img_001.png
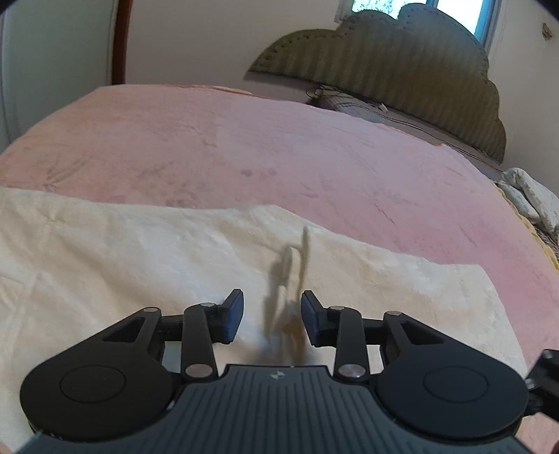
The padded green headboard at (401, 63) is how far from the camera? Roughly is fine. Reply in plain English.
The padded green headboard at (401, 63) appears at a camera distance of 1144 millimetres.

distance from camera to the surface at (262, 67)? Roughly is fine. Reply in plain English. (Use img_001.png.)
The camera is separated from the surface at (262, 67) by 1154 millimetres.

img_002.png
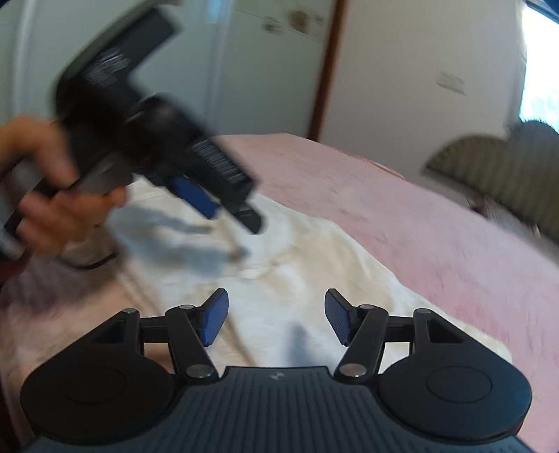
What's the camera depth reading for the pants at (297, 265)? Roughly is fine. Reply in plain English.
The range from the camera to the pants at (297, 265) is 268 millimetres.

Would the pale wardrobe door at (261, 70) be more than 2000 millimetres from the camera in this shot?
no

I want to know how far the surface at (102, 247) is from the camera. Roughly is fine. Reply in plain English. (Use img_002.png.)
Looking through the camera, the surface at (102, 247) is about 230 millimetres away.

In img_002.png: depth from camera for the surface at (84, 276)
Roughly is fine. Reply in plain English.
The image puts the surface at (84, 276) at a depth of 193 millimetres.

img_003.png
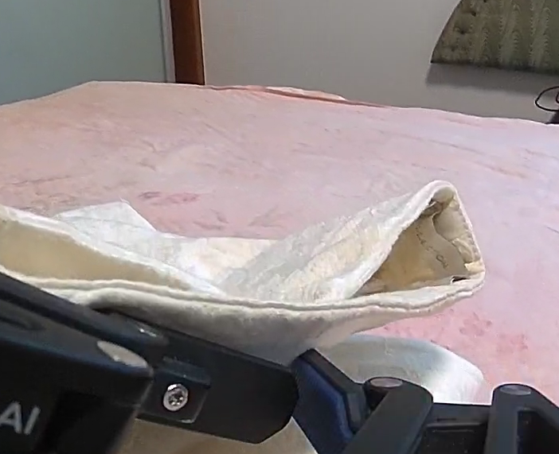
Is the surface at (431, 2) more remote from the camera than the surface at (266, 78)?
no

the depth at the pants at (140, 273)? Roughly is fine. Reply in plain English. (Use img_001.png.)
The pants at (140, 273) have a depth from the camera of 166 millimetres.

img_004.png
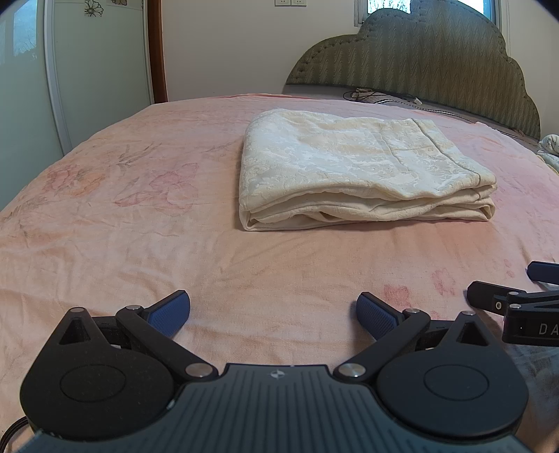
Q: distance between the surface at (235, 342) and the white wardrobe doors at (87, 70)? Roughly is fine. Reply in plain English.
Straight-line distance, the surface at (235, 342) to the white wardrobe doors at (87, 70): 1142 millimetres.

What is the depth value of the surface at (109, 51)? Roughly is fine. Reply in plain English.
The distance between the lens and the surface at (109, 51) is 763 millimetres.

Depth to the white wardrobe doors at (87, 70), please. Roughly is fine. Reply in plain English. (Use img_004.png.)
The z-distance from the camera to the white wardrobe doors at (87, 70) is 659 millimetres.

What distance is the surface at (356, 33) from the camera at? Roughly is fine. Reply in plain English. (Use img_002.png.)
The camera depth at the surface at (356, 33) is 1249 millimetres.

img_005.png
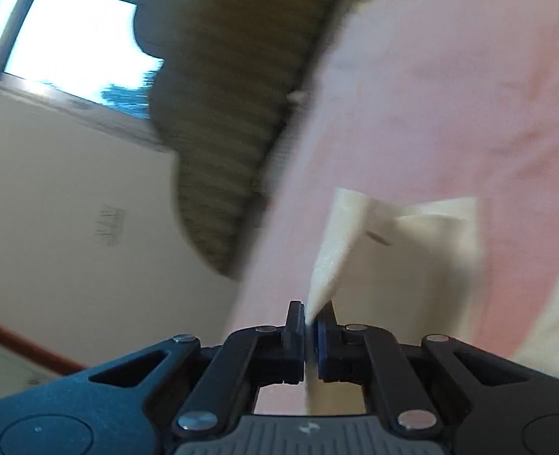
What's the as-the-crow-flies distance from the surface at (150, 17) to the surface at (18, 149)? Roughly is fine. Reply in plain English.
distance from the surface at (150, 17) to the surface at (18, 149) is roughly 851 millimetres

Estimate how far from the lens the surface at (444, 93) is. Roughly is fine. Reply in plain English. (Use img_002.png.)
The surface at (444, 93) appears at a camera distance of 1074 millimetres.

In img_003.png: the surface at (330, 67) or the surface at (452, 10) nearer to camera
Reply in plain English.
Measured from the camera, the closer of the surface at (330, 67) and the surface at (452, 10) is the surface at (452, 10).

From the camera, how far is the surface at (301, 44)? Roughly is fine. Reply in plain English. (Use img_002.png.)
Along the camera's viewing axis, the surface at (301, 44) is 1187 millimetres out.

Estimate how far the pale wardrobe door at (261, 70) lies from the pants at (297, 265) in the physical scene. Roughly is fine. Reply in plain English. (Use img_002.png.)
Straight-line distance, the pants at (297, 265) to the pale wardrobe door at (261, 70): 1179 millimetres.

